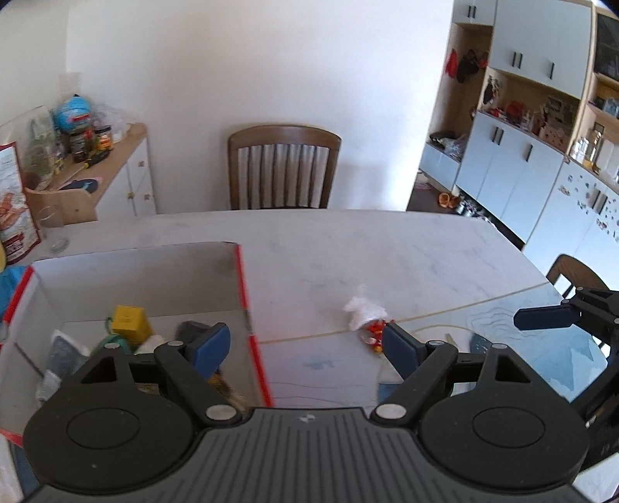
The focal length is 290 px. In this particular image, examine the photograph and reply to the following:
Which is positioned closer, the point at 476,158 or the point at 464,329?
the point at 464,329

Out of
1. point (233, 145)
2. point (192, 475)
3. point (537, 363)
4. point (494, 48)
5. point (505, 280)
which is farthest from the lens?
point (494, 48)

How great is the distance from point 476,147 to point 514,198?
2.023 feet

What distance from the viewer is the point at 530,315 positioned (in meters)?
0.17

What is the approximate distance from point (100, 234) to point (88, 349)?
268 mm

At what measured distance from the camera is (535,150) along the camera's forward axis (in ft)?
5.17

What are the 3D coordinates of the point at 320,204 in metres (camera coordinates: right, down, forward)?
(0.059, -0.234, 1.258)

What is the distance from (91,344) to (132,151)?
2.346 feet

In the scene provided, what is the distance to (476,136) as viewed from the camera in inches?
83.56

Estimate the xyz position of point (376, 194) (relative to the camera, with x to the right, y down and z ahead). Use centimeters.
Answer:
(35.4, -32.5, 143.3)

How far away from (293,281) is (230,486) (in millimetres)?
393

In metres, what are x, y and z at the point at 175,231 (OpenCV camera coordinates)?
(-0.237, -0.047, 0.485)

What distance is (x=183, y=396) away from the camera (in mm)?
65

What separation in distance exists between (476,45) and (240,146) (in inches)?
115.08

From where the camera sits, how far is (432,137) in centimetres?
277.7

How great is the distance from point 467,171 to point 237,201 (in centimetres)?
222.7

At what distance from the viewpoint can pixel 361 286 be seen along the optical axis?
437mm

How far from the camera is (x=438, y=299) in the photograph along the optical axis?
0.43 m

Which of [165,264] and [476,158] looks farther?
[476,158]

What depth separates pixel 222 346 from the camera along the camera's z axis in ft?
0.41

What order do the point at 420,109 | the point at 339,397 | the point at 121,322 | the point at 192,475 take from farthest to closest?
the point at 420,109, the point at 339,397, the point at 121,322, the point at 192,475

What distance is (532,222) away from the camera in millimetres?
1722

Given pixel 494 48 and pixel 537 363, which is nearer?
pixel 537 363
